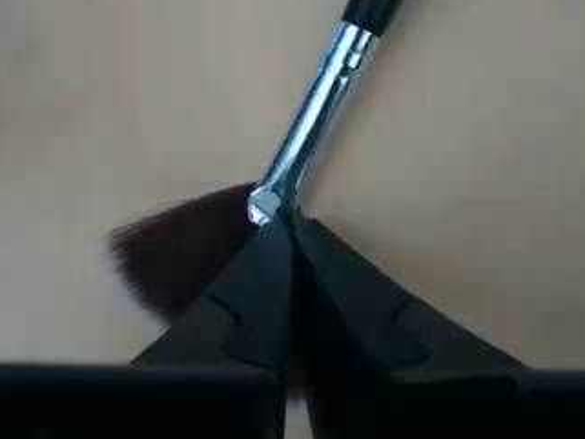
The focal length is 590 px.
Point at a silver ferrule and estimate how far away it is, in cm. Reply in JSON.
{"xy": [276, 192], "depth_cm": 10.8}
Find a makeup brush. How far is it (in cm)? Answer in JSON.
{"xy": [175, 250], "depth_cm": 11.8}
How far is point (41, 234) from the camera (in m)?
0.133
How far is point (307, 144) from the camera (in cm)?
10.6
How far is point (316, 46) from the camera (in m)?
0.110
